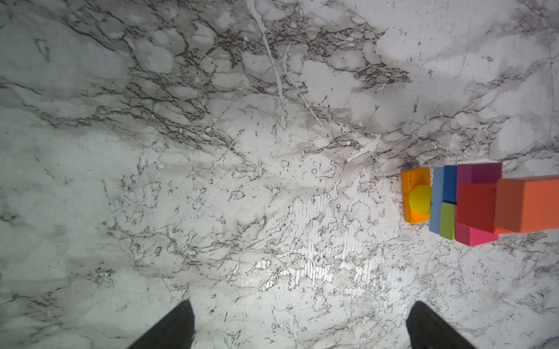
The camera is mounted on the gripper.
viewer distance to the spot at x=191, y=312	9 centimeters
the spot at x=323, y=200 range from camera	24 centimeters
the spot at x=290, y=29 observed depth	22 centimeters
estimated depth of the spot at x=297, y=337	25 centimeters
straight-line distance the spot at x=504, y=164 to the spot at x=297, y=337	34 centimeters
measured distance the spot at x=191, y=312 to the spot at x=384, y=341	28 centimeters
d(the spot at x=384, y=340, the spot at x=290, y=29)	36 centimeters
the spot at x=384, y=340 range from camera	26 centimeters
